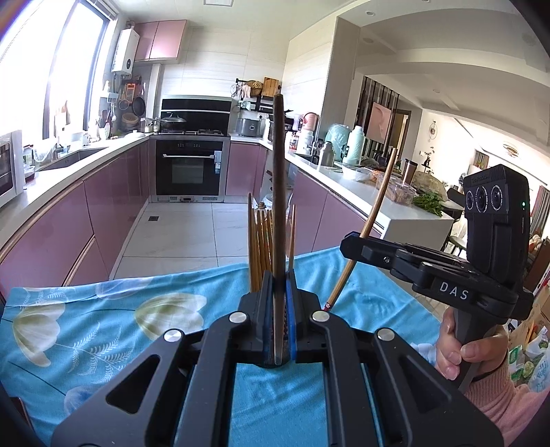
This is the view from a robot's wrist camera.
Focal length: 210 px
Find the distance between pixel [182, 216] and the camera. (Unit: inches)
79.5 inches.
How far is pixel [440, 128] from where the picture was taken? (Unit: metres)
3.363 metres.
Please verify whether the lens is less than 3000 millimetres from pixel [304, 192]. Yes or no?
Yes.
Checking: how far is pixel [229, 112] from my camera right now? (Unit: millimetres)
2341 millimetres.
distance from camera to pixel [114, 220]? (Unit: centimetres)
115.8 centimetres.
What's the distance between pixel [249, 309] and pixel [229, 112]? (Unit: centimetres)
272.0 centimetres.
